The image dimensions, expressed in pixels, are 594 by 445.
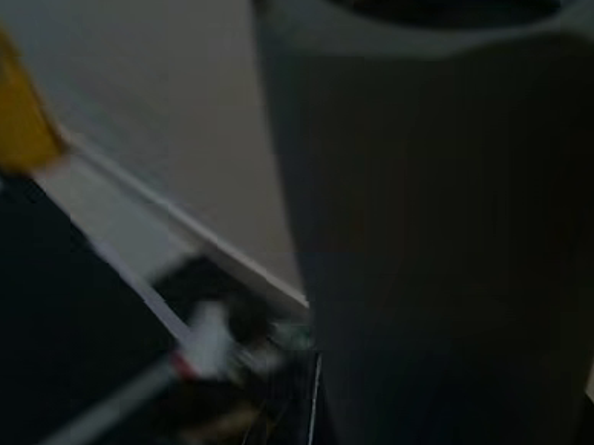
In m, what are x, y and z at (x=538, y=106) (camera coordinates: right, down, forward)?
(0.015, -0.007, 0.037)

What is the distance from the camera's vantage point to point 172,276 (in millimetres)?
870

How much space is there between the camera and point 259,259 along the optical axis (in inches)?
29.91

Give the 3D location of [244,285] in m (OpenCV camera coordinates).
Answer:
(-0.066, 0.082, 0.820)

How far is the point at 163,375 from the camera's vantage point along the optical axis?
2.443 ft

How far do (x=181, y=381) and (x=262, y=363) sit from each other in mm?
92

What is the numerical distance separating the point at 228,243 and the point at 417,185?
2.544ft

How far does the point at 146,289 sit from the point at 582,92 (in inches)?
33.83

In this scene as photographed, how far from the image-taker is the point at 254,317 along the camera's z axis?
72.5 centimetres

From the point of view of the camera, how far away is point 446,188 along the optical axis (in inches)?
1.59

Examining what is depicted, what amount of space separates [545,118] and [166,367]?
755mm

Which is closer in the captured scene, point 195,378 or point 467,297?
point 467,297

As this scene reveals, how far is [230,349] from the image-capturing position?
0.728 metres

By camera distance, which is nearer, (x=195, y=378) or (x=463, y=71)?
(x=463, y=71)

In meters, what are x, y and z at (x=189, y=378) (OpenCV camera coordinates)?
(-0.118, 0.176, 0.716)

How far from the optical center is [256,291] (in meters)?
0.792

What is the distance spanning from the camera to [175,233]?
0.940 meters

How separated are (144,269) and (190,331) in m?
0.162

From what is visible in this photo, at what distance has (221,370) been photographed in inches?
28.10

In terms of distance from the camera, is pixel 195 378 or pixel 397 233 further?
pixel 195 378
